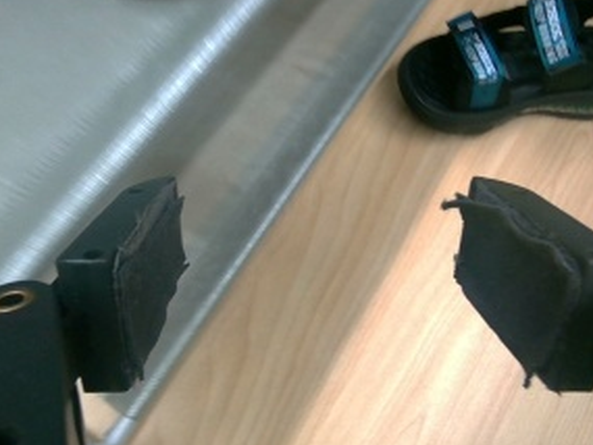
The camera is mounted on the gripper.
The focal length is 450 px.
Which sits closer to the camera, the spot at (x=86, y=321) or the spot at (x=279, y=302), in this frame?
A. the spot at (x=86, y=321)
B. the spot at (x=279, y=302)
=> A
Estimate how far the sandal at pixel (x=525, y=59) lies from the spot at (x=271, y=100) in the physical scene.
A. 0.194 metres
B. 0.404 metres
C. 0.839 metres
D. 1.744 metres
=> A
How much distance separates the camera from the spot at (x=42, y=202)?
A. 0.326 metres
B. 0.199 metres
=> A
